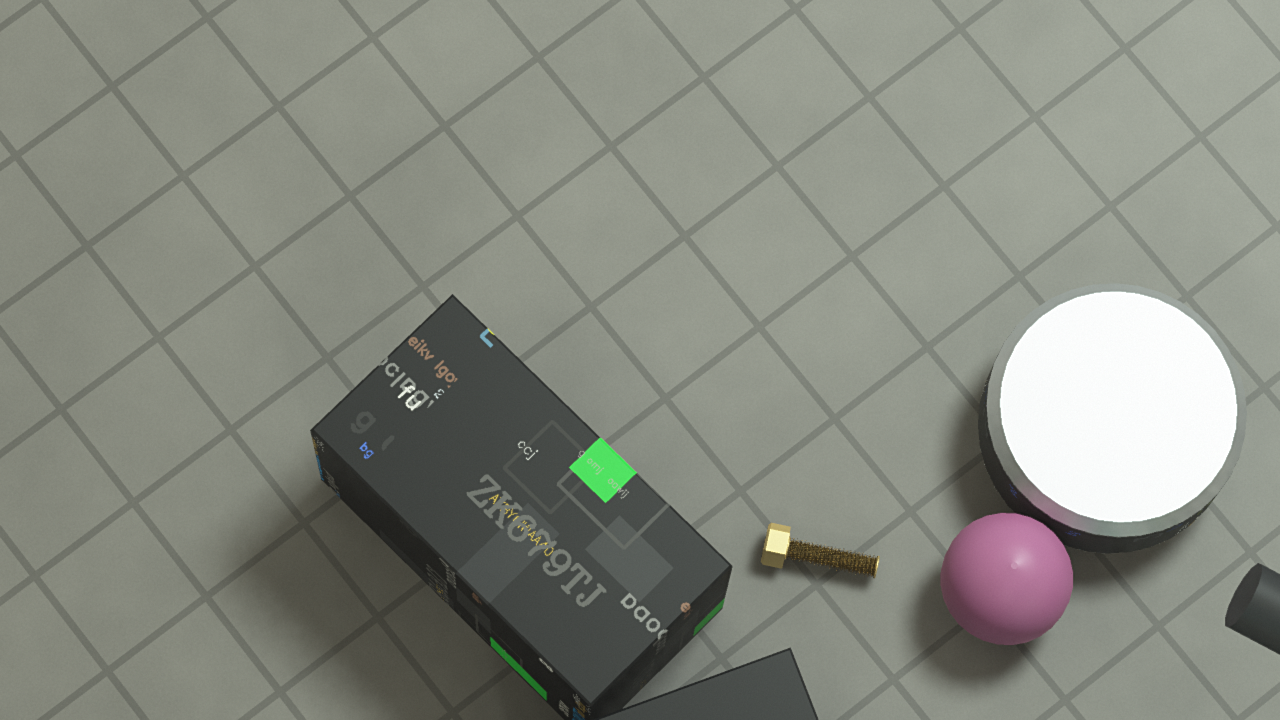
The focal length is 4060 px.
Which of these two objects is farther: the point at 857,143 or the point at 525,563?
the point at 857,143

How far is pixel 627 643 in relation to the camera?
1256 mm

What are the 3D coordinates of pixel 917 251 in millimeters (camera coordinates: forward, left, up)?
(1365, -93, 36)

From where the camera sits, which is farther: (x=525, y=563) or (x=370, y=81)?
(x=370, y=81)

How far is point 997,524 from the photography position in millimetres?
1305

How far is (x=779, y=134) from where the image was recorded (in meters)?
1.374

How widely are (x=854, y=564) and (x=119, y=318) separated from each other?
0.846ft

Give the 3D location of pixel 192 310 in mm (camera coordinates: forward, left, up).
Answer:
(1353, 149, 17)

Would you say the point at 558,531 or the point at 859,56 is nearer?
the point at 558,531

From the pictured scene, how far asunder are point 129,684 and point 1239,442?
1.212 ft

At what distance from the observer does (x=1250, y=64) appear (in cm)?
138.4

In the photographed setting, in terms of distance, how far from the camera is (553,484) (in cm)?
126.8

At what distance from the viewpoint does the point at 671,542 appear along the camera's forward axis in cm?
126.4

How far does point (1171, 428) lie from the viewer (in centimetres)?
131.5

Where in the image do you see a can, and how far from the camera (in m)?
(1112, 417), 1.316 m

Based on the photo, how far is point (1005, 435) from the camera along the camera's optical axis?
4.309ft

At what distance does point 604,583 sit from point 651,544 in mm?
19

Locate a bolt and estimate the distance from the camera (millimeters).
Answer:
(788, 547), 1328 millimeters

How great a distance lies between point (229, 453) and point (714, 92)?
0.672 ft
